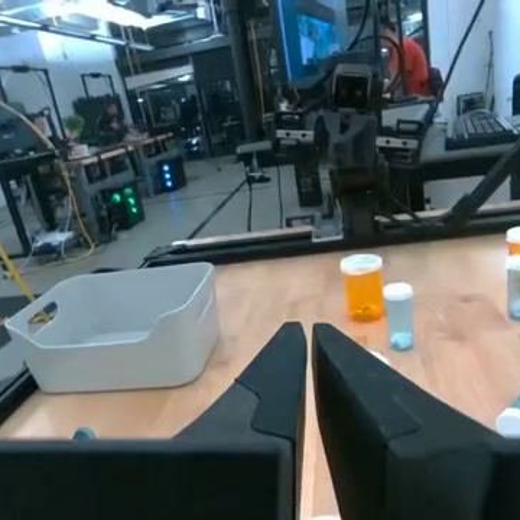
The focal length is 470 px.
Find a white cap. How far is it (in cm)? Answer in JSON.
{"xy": [512, 418], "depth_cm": 30.5}
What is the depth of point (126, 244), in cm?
418.8
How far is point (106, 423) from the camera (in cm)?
41.4
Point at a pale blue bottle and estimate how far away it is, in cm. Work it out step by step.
Position in the image: (399, 291)
Edges: (398, 283), (398, 350)
Size in pixels = 350 - 283 = 67 px
Real size ~ 6.4 cm
Distance from the camera = focal length * real size / size in pixels = 470 * 6.4 / 67 = 44.9 cm
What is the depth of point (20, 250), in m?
4.34
